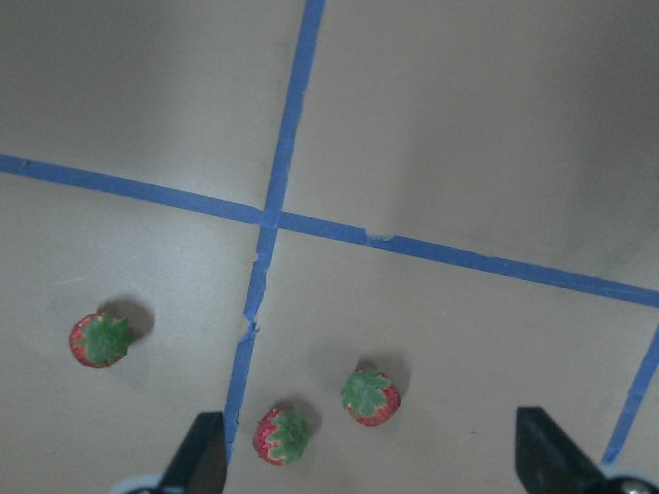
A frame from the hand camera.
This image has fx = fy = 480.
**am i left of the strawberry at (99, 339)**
Nope.

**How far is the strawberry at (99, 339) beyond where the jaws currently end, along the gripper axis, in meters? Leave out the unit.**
0.094

